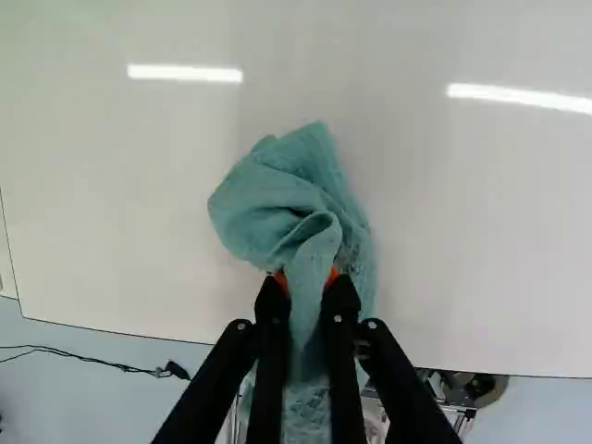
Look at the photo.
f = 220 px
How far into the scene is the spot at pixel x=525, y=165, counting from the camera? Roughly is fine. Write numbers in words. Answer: eighteen centimetres
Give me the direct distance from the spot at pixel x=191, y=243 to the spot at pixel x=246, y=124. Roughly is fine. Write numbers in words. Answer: twelve centimetres
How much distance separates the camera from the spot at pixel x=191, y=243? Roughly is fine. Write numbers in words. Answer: twenty centimetres
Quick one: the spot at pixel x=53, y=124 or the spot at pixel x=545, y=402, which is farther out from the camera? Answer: the spot at pixel x=545, y=402
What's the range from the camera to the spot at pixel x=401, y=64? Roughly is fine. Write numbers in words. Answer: seventeen centimetres
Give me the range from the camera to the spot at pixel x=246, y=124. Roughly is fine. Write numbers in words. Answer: eighteen centimetres
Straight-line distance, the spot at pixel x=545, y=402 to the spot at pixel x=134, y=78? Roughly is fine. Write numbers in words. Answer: one hundred eighty-four centimetres
